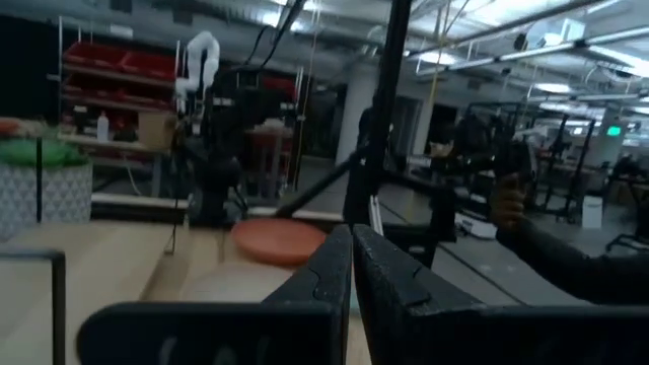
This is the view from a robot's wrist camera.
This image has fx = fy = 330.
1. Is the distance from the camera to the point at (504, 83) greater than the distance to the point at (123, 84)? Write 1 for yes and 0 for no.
1
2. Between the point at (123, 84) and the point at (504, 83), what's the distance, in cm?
Approximately 485 cm
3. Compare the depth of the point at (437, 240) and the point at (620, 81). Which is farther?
The point at (620, 81)
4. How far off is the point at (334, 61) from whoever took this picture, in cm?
Approximately 455 cm
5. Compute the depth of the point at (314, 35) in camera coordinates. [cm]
Approximately 448 cm
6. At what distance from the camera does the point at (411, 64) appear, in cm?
Approximately 469 cm
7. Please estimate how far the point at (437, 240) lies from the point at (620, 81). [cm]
Approximately 533 cm
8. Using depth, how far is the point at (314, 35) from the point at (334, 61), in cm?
Approximately 42 cm
